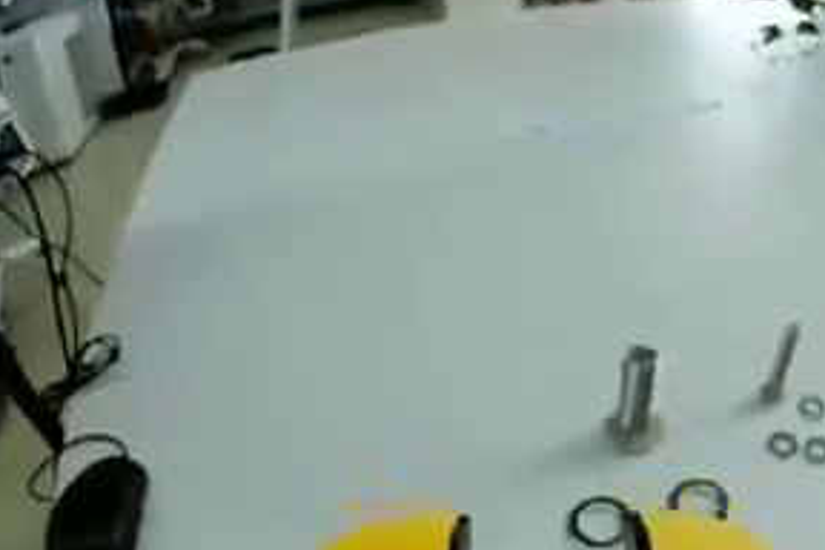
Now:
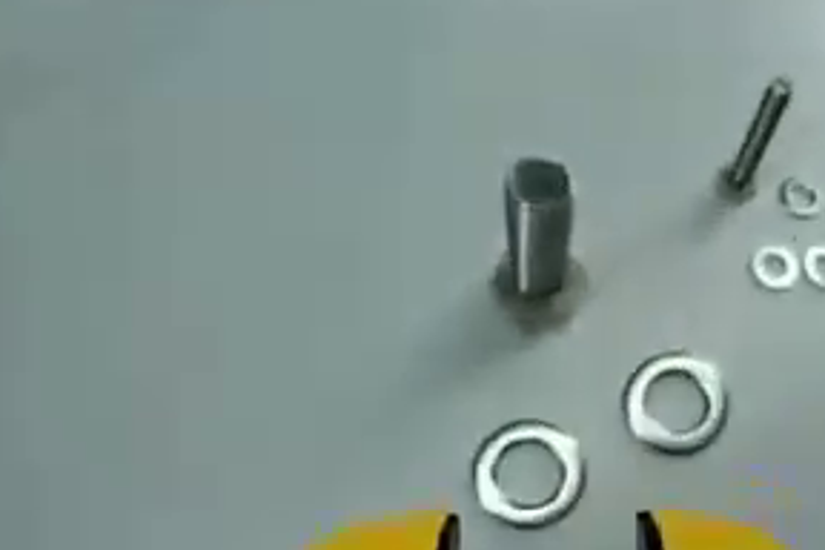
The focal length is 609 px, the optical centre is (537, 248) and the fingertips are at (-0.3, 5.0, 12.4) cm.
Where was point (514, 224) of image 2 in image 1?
[625, 381]
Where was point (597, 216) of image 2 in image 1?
[673, 392]
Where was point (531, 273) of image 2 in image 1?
[630, 411]
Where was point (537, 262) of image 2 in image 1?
[634, 402]
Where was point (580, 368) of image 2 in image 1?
[645, 481]
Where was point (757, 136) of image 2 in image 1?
[780, 360]
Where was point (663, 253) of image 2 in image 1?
[714, 424]
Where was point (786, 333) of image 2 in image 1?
[784, 484]
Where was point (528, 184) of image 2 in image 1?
[637, 356]
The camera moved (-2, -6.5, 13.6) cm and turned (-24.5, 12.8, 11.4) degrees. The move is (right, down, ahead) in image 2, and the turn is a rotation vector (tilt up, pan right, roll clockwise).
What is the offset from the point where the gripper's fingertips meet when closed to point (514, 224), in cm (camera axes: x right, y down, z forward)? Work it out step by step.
Same point in image 1: (625, 381)
Lens distortion: small
Corrected for the turn = (625, 381) rotated by (24.5, -12.8, -11.4) degrees = (485, 111)
Disparity in y = 111 - 224 = -113 px
Pixels from centre = 111 - 248 = -137 px
Depth = (focal length * move down - pixels from centre * move ahead) / disparity = (609 * (-6.5) - (-137) * 13.6) / (-113) = (-3958.5 - (-1863.2)) / (-113) = -2095.3 / (-113) = 18.5 cm
Right of the camera = (x - centre x) * depth / focal length = (514 - 537) * 18.5 / 609 = -0.7 cm
Down from the camera = (y - centre y) * depth / focal length = (224 - 248) * 18.5 / 609 = -0.7 cm
From the fingertips = (right, down, depth) - fingertips = (-0.7, -0.7, 18.5) - (-0.3, 5.0, 12.4) = (-0.4, -5.7, 6.1) cm
Would the fingertips close on that exact spot? no
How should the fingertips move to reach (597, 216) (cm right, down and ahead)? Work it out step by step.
Same point in image 1: (673, 392)
Lens distortion: too large to triangulate
Depth by eye: about 23.9 cm
Right of the camera = (x - centre x) * depth / focal length = (597 - 537) * 23.9 / 609 = 2.4 cm
Down from the camera = (y - centre y) * depth / focal length = (216 - 248) * 23.9 / 609 = -1.3 cm
From the fingertips = (right, down, depth) - fingertips = (2.4, -1.3, 23.9) - (-0.3, 5.0, 12.4) = (2.7, -6.3, 11.5) cm
Would the fingertips close on that exact spot? no
